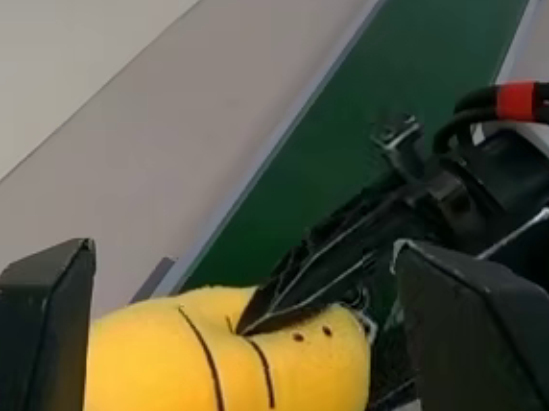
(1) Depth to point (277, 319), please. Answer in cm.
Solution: That's 24.5 cm.
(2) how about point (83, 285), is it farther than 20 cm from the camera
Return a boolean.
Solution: false
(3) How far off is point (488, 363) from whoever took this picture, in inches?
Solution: The depth is 3.1 in.
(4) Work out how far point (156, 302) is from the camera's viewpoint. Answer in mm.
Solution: Roughly 255 mm.
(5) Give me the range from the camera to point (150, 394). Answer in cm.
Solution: About 22.3 cm.
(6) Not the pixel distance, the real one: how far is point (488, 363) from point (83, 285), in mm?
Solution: roughly 49 mm
